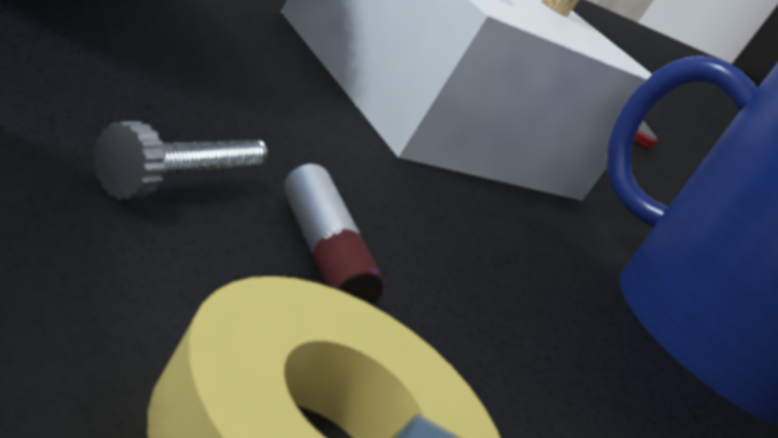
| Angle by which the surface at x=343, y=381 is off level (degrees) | 90 degrees |
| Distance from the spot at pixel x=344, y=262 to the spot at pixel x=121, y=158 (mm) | 62mm |
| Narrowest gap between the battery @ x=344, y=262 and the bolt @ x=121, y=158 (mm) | 8mm |
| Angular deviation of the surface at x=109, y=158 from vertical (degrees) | 0 degrees |
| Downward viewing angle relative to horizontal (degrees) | 24 degrees |
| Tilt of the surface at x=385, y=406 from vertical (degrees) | 0 degrees |
